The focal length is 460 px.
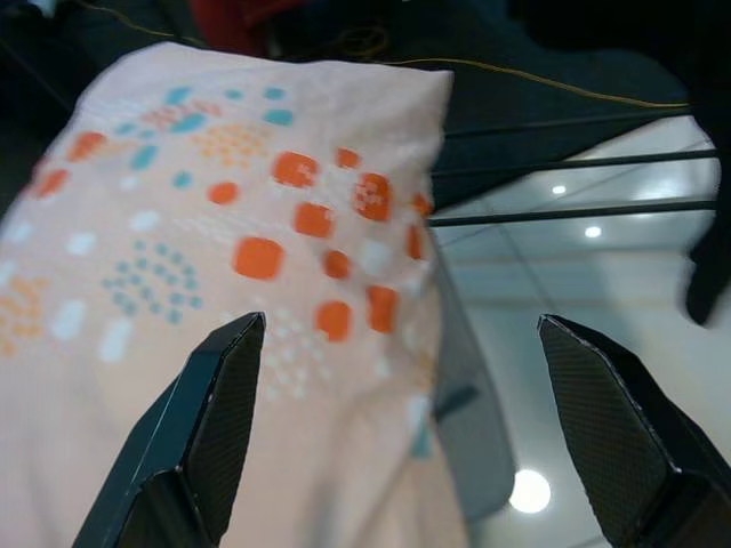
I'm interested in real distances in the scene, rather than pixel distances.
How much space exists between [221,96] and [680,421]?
39.4cm

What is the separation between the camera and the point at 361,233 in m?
0.324

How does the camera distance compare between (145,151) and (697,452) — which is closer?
(697,452)

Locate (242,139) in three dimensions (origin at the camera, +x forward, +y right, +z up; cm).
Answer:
(33.4, -8.8, 9.3)

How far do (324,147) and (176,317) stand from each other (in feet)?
0.609

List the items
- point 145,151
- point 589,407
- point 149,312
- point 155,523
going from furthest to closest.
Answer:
point 145,151, point 149,312, point 589,407, point 155,523

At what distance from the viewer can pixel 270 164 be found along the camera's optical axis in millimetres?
316

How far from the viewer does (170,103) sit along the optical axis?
0.376 meters

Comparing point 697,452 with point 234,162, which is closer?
point 697,452

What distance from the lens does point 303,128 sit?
366 mm

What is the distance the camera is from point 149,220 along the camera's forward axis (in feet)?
0.880

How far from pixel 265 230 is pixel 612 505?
226 millimetres

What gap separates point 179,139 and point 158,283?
131 mm

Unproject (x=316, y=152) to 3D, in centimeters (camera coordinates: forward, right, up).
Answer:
(34.9, -3.6, 8.7)

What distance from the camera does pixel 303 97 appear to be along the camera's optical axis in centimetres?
40.4

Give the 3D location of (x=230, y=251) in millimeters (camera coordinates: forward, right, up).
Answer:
(255, -74, 9)

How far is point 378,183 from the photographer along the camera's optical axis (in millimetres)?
370

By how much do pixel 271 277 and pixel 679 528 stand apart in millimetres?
210

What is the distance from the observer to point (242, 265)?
0.252m

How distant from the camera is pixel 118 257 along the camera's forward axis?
253 mm

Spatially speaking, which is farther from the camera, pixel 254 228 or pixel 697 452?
pixel 254 228

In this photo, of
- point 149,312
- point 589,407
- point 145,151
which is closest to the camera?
point 589,407
